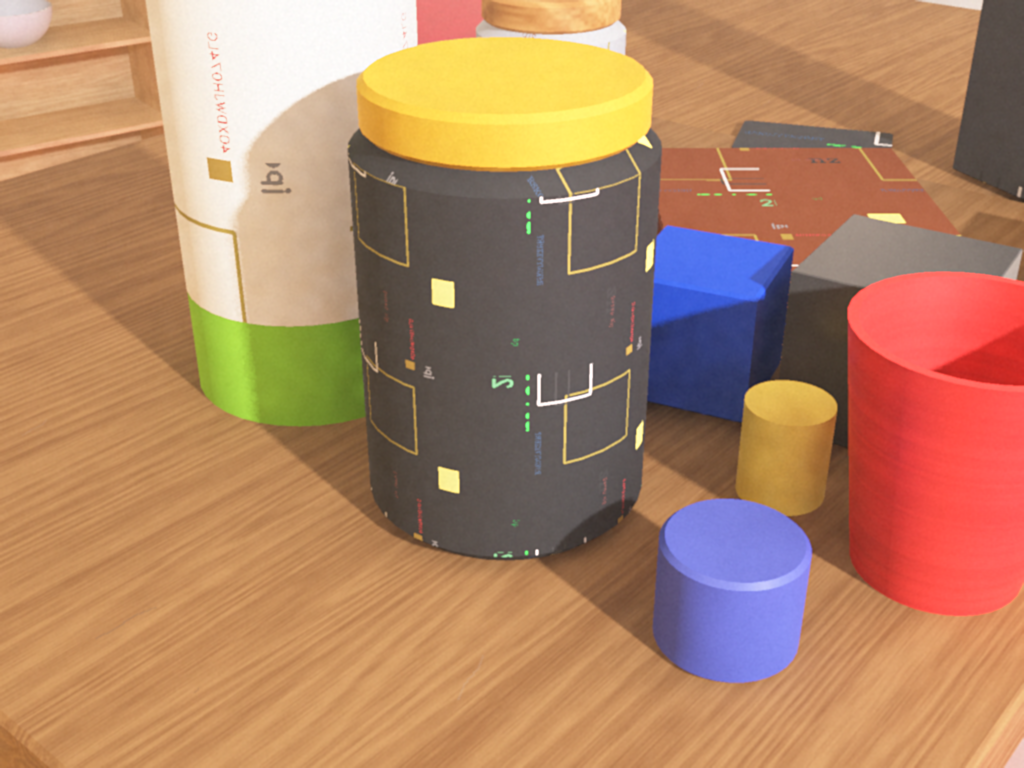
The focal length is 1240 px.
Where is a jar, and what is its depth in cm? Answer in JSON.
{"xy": [505, 289], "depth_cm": 32.5}
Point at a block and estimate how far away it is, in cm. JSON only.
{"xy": [715, 319], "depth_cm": 42.5}
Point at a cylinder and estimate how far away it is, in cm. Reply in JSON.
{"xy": [785, 446], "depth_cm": 38.3}
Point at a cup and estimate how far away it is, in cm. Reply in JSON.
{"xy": [938, 440], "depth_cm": 32.0}
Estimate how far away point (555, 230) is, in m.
0.319
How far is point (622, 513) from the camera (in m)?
0.383
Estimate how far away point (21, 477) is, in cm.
41.5
